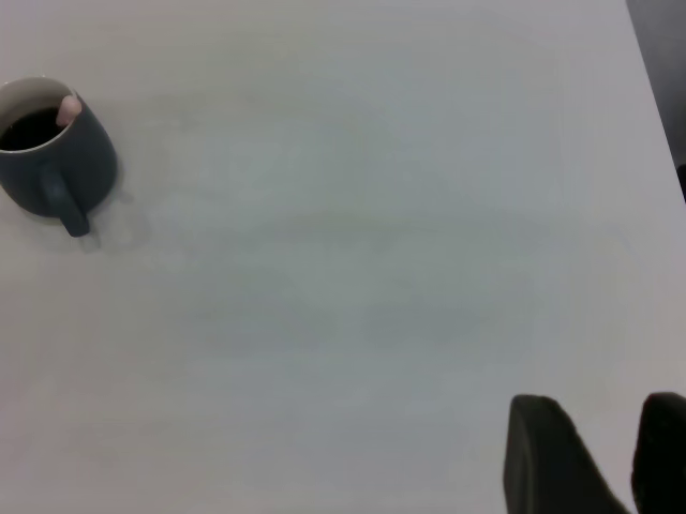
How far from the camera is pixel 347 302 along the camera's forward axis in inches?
20.19

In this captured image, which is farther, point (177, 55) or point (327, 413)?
point (177, 55)

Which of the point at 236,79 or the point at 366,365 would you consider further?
the point at 236,79

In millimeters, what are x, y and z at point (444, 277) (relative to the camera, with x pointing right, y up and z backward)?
(86, -12, -524)

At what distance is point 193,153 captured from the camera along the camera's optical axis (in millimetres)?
584

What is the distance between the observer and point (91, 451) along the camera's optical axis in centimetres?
45.5

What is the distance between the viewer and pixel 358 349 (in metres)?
0.493

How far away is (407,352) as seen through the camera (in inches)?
19.40

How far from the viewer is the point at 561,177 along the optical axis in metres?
0.575

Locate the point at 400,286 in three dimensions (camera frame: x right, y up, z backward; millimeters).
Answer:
(50, -19, -520)

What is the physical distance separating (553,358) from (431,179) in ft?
0.603

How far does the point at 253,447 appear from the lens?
1.500ft

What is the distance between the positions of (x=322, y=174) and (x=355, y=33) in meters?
0.178

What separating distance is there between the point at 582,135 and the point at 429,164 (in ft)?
0.476

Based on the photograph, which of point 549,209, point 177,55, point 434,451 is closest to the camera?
point 434,451

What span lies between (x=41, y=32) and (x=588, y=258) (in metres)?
0.562

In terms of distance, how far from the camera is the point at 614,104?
0.617 metres

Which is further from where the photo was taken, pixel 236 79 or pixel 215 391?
pixel 236 79

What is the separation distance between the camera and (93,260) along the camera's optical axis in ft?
1.736

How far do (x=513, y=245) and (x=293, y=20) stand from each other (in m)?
0.327

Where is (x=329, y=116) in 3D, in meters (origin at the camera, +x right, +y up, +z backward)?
(-0.007, 0.136, -0.607)

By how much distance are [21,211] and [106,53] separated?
19.1 cm

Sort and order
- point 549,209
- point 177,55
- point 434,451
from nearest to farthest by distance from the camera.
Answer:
point 434,451 → point 549,209 → point 177,55
